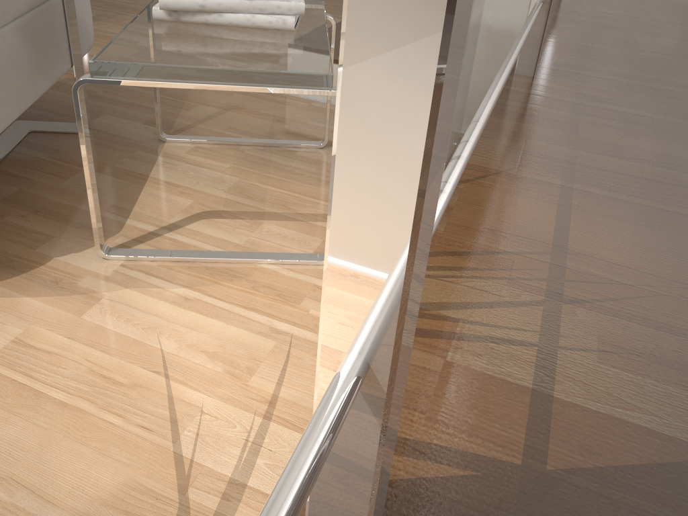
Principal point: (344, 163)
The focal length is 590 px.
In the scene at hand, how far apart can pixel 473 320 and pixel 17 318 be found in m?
0.87

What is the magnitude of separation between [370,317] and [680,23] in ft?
4.52

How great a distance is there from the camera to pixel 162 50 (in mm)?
1028

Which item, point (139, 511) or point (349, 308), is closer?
point (349, 308)

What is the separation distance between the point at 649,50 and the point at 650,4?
0.49 m

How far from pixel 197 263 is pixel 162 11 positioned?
51 centimetres

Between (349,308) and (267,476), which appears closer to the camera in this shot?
(349,308)

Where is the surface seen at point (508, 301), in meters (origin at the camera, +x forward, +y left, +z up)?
(0.42, -0.12, -0.10)

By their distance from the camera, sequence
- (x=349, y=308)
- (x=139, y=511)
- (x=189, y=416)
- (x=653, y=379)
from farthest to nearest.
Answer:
(x=189, y=416) → (x=139, y=511) → (x=653, y=379) → (x=349, y=308)

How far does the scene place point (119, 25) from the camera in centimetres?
255

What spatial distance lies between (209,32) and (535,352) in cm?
94

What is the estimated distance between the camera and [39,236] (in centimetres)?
119

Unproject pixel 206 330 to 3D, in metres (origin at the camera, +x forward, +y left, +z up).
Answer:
(0.99, 0.23, -0.28)

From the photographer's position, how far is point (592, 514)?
0.94ft

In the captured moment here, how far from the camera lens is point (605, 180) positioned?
60cm

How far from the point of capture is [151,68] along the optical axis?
965 mm

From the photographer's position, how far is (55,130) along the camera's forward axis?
1.60 metres

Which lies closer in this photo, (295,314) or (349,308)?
(349,308)

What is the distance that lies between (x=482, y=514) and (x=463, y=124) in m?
1.57

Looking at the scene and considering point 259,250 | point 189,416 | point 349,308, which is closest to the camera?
point 349,308

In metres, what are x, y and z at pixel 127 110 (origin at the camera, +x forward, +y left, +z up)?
(1.77, 0.65, 0.16)

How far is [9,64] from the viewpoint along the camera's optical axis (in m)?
1.19

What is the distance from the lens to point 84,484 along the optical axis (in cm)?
74
